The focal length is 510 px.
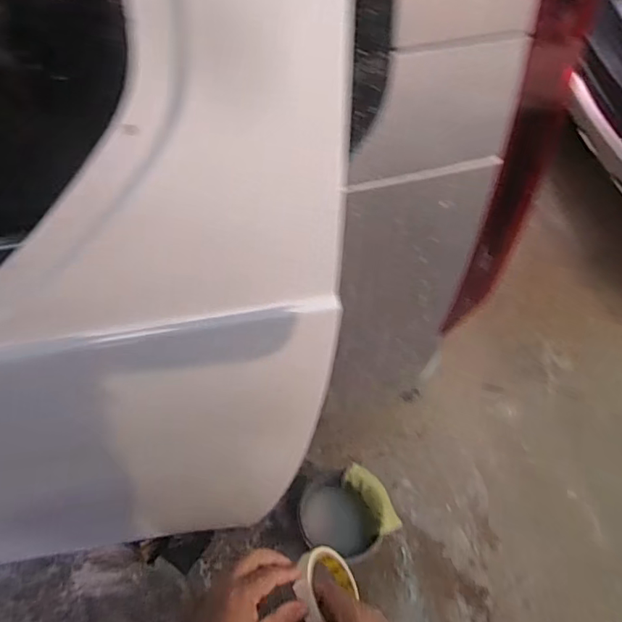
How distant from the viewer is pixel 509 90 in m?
0.618

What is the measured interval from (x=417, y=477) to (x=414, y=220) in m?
1.115

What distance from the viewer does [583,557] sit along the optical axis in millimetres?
1522

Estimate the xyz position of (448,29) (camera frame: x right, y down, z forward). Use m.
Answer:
(0.145, -0.298, 0.541)

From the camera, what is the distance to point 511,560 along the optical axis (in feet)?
5.042

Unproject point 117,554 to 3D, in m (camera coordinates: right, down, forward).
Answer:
(-0.574, 0.724, 1.519)

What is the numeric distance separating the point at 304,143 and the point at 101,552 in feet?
4.894

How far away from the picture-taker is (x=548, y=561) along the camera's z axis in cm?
152.6

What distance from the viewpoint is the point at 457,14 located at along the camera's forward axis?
0.530 meters

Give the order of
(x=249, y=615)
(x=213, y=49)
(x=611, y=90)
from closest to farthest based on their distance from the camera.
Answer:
(x=213, y=49)
(x=249, y=615)
(x=611, y=90)

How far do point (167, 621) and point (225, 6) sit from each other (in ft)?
5.178

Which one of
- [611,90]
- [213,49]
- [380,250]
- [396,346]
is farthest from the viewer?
[611,90]

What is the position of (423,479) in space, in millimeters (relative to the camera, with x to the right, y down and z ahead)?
(359, 536, 1628)

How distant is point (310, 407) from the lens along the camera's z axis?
2.298 ft

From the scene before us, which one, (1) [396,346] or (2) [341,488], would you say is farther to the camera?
(2) [341,488]

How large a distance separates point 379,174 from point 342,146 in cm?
22.5

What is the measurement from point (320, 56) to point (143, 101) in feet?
0.456

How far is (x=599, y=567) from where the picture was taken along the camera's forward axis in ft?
4.929

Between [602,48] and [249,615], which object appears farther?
[602,48]

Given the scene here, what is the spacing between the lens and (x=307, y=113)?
16.46 inches

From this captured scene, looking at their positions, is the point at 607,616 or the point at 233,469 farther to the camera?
the point at 607,616

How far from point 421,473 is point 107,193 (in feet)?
4.743

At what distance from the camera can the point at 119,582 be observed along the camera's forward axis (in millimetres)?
1493
